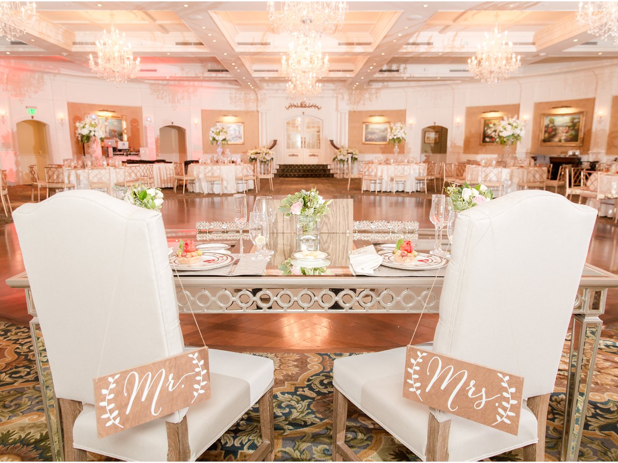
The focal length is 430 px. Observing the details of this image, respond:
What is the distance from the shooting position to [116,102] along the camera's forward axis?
14720mm

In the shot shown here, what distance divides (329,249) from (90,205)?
130 cm

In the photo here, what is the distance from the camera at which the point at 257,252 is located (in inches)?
83.5

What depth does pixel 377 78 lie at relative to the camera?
44.2 ft

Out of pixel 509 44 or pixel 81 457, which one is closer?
pixel 81 457

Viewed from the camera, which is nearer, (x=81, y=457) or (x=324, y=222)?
(x=81, y=457)

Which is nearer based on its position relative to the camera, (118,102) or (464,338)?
(464,338)

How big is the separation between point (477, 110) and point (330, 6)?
9.87m

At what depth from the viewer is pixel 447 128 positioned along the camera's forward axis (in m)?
16.0

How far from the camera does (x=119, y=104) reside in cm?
1481

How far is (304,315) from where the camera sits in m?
3.52

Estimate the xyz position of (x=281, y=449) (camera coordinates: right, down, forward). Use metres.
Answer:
(-0.13, 1.00, 1.98)

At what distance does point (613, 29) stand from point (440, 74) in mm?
6699

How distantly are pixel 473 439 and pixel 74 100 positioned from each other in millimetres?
15610

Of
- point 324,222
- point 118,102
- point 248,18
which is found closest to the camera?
point 324,222

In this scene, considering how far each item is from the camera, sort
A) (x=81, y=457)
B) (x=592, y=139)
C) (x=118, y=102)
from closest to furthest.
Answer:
(x=81, y=457)
(x=592, y=139)
(x=118, y=102)

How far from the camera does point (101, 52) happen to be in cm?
865

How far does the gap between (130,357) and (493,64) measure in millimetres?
9621

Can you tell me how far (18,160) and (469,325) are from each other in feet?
49.9

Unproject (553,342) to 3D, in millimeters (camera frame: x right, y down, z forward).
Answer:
(771, 353, 1374)

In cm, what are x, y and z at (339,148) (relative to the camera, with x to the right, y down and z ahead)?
(113, -314, 1629)

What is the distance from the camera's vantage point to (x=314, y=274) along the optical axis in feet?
5.75

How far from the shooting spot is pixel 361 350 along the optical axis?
2.88m
